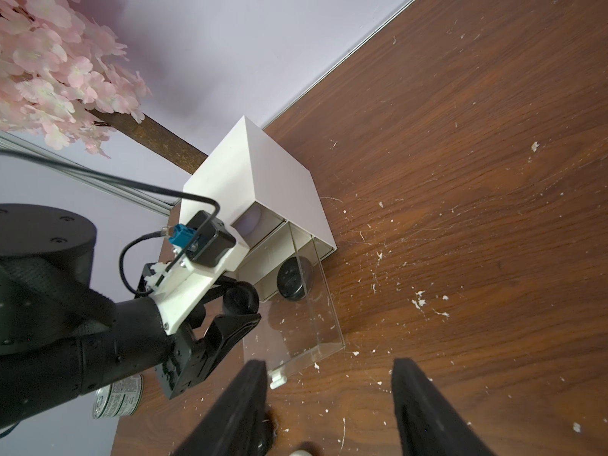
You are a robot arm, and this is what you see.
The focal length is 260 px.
Measured in 3D, the distance from pixel (x=557, y=397) to pixel (x=70, y=393) is 0.34m.
The estimated depth of pixel (x=554, y=146) from the camera is 0.23m.
In this image, the depth of pixel (x=557, y=397) is roughly 0.17m.
From where the picture was taken, pixel (x=350, y=125) is about 0.44m away.
